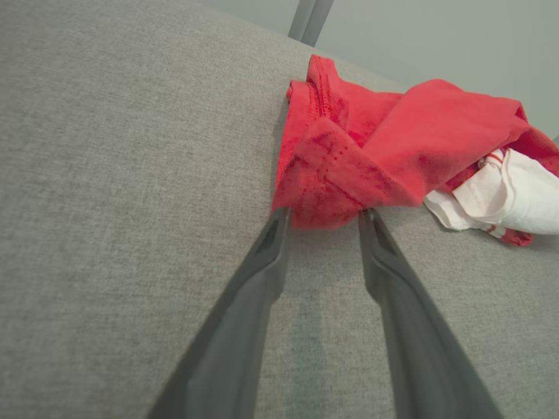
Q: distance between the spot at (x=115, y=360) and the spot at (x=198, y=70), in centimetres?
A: ~18 cm.
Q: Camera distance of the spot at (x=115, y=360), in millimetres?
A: ~100 mm.
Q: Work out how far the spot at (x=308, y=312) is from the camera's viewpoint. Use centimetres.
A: ~13 cm.
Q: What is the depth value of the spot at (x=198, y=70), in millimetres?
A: ~205 mm.
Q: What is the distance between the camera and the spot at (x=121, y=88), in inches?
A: ~7 in.
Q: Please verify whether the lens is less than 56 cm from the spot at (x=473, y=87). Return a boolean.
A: False
